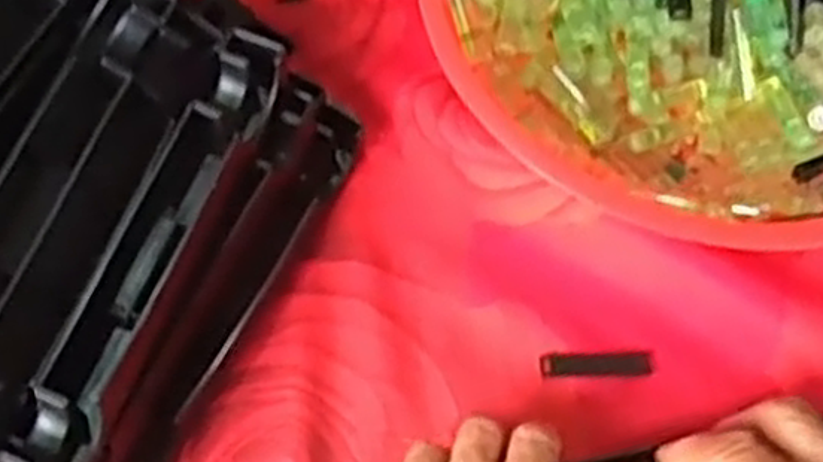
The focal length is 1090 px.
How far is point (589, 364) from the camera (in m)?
0.456
